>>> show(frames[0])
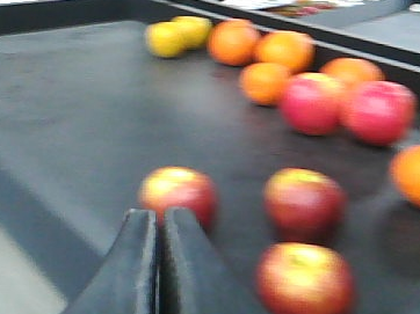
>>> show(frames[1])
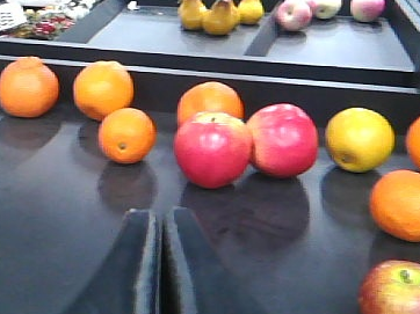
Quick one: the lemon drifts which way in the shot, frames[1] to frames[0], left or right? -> Left.
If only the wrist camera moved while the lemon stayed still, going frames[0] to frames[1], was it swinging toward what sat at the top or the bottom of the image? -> The top.
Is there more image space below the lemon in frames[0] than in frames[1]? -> Yes.
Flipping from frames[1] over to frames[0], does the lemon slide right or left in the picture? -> Left.
